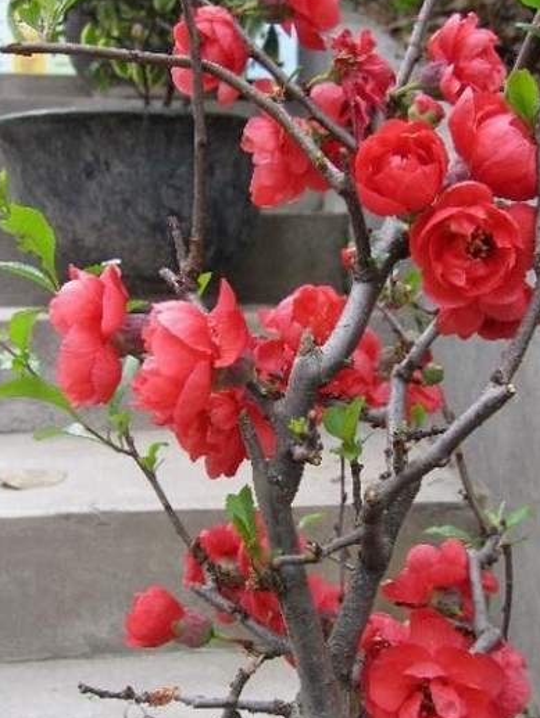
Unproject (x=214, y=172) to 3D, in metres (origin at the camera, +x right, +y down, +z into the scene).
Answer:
(-0.11, -0.36, 2.29)

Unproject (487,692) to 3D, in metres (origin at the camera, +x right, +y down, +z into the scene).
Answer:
(0.13, 0.20, 0.69)

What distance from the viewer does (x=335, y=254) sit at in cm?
261

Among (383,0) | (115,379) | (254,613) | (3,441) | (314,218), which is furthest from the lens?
(383,0)

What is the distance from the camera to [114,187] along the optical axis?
90.3 inches

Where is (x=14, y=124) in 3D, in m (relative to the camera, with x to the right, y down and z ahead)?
(-0.49, -0.45, 2.30)

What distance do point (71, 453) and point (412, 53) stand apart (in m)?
1.35

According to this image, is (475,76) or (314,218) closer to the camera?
(475,76)

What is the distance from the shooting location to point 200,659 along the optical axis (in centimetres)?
170

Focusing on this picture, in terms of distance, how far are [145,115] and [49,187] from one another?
0.81 feet

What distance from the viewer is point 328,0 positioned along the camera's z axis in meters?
0.81

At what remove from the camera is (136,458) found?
0.80 metres

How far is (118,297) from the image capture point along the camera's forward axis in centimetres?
66

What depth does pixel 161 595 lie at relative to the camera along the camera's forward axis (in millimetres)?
827

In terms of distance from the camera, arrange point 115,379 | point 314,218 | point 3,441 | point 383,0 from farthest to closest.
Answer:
1. point 383,0
2. point 314,218
3. point 3,441
4. point 115,379

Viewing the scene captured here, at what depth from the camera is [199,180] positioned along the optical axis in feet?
2.20

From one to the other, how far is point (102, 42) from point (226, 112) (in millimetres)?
485

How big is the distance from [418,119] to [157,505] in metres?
1.08

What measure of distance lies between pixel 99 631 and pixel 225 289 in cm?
117

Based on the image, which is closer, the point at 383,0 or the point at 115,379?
the point at 115,379

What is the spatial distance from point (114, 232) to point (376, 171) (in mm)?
1760

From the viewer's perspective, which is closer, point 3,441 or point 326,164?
point 326,164

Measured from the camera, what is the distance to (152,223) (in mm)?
2312
